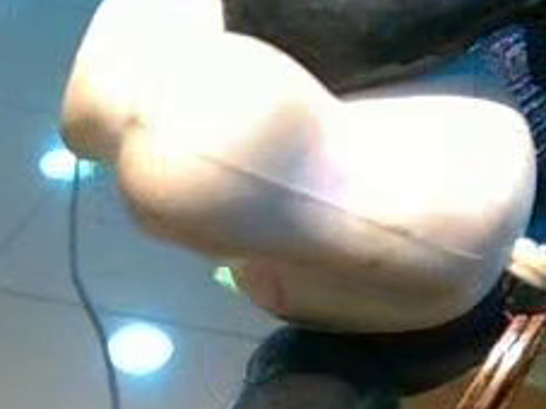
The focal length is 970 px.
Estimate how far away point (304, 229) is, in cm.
7.2
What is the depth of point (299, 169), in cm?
7.0
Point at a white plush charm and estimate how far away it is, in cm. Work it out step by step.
Pixel: (357, 217)
Edge pixels: (65, 91), (508, 254)
Span in pixels = sqrt((508 - 65)^2 + (254 - 91)^2) = 472 px
Actual span: about 3.8 cm
Distance = focal length * actual span / span in pixels = 970 * 3.8 / 472 = 7.8 cm
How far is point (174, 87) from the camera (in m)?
0.069
